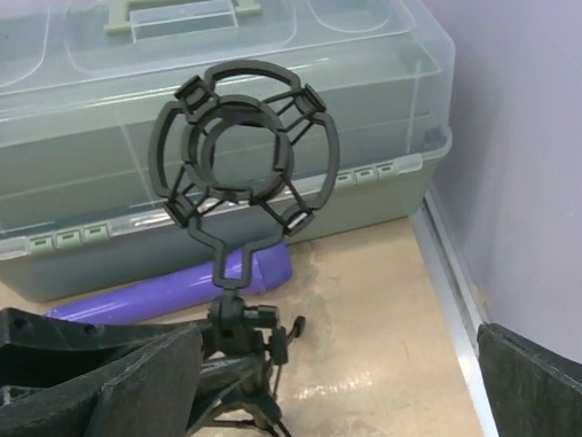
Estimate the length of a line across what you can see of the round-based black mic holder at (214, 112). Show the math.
Physical size: about 9.8 cm
Edge pixels: (177, 223), (311, 88)
Size in the image = sqrt((311 - 177)^2 + (223 - 88)^2) = 190 px
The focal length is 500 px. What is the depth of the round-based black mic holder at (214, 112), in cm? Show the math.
Distance from the camera = focal length * physical size / size in the image = 500 * 9.8 / 190 = 25.8 cm
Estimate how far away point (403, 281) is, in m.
0.493
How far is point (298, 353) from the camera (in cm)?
44.3
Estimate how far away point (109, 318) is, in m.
0.434
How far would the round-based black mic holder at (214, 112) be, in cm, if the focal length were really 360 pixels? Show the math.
Distance from the camera = focal length * physical size / size in the image = 360 * 9.8 / 190 = 18.6 cm
